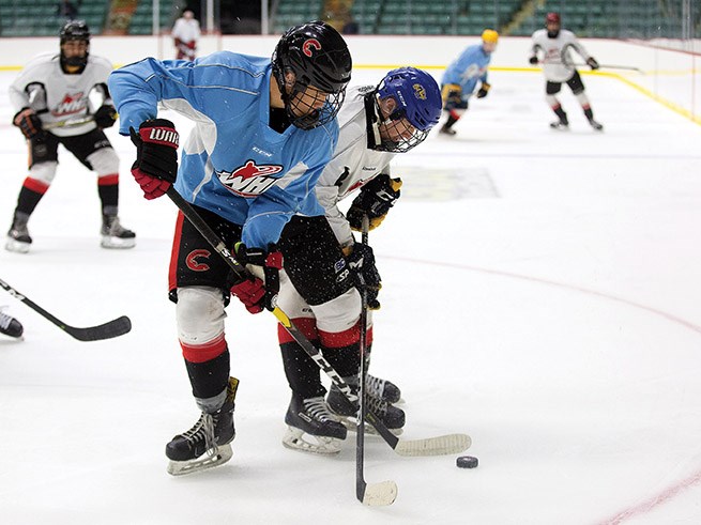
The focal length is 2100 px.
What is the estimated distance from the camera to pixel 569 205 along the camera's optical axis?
10.8 m

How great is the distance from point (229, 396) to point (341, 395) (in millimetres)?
514

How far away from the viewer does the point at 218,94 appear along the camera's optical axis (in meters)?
4.19

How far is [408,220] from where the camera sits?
1016cm

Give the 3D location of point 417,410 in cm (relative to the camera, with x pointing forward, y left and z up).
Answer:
(533, -17, -38)

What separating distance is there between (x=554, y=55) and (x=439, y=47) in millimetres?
12013

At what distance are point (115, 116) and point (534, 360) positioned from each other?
329cm

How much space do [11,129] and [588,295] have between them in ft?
32.6

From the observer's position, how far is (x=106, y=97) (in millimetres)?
9282

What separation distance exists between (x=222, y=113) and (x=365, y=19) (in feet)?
84.9

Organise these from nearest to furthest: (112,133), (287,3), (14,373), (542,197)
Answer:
(14,373) < (542,197) < (112,133) < (287,3)

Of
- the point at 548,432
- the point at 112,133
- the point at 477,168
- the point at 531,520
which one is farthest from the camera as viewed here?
the point at 112,133

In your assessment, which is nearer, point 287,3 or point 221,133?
point 221,133

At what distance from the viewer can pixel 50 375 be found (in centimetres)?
590

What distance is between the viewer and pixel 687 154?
1411cm

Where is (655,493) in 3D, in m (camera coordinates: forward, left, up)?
(4.29, -0.62, -0.47)

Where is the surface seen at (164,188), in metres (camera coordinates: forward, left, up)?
(3.98, 0.35, 0.14)

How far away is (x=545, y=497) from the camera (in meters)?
4.29

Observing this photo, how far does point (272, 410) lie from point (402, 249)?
374cm

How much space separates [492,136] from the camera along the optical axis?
16586 millimetres

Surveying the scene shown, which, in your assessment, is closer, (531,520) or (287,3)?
(531,520)

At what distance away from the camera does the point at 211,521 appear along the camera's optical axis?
406 cm

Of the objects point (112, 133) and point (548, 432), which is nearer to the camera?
point (548, 432)
